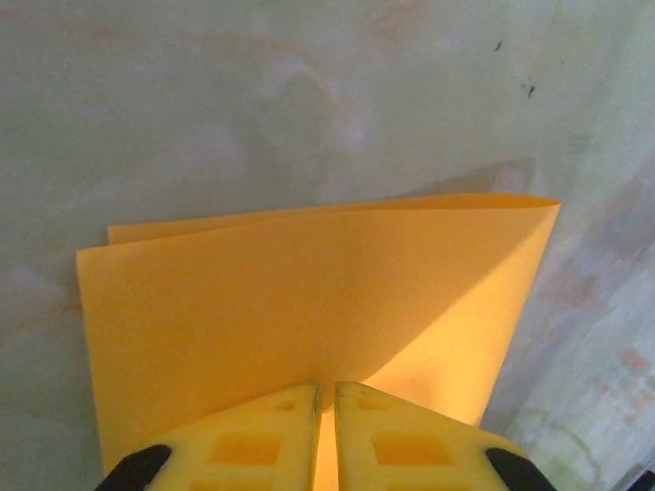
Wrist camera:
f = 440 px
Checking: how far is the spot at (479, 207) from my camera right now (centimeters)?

9.2

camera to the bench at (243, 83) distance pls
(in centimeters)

5.9

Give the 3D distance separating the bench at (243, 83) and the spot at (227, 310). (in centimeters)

3.5

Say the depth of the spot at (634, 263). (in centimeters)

17.8

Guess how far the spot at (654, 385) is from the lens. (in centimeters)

29.1

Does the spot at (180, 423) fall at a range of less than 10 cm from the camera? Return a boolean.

true

